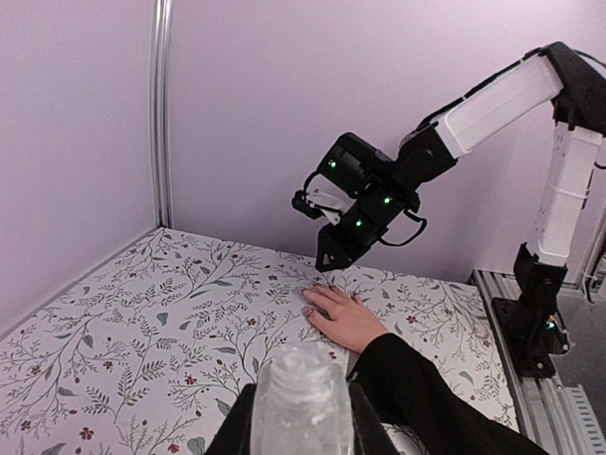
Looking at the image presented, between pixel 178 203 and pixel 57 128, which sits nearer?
pixel 57 128

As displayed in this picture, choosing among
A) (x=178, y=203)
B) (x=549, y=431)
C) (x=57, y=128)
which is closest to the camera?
(x=549, y=431)

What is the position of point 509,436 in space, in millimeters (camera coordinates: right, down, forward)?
(222, 224, 269)

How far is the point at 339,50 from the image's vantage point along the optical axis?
579 millimetres

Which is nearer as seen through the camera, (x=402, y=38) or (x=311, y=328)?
(x=311, y=328)

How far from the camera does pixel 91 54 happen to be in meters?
0.465

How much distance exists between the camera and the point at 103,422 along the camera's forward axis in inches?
11.17

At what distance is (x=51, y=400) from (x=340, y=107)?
0.661 m

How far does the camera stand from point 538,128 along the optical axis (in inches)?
21.17

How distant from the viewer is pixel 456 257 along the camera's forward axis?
2.230ft

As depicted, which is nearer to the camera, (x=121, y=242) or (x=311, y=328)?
(x=311, y=328)

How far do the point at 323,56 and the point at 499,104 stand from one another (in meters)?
0.365

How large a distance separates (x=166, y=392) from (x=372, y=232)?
33.5cm

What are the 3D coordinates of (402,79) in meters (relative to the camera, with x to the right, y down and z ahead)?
(0.186, -0.276, 0.574)

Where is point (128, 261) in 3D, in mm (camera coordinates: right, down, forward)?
(-337, 66, 597)

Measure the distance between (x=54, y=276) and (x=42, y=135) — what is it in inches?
9.44

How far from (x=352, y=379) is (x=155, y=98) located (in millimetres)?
679

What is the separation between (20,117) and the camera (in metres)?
0.361

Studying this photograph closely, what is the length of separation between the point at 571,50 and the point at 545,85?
0.059 meters

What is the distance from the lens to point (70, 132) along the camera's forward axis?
0.468m

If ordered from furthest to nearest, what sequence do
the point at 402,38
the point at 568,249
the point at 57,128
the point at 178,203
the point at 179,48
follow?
the point at 178,203 > the point at 179,48 > the point at 402,38 > the point at 57,128 > the point at 568,249

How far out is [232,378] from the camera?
1.239 ft

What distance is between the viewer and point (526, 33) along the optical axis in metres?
0.474
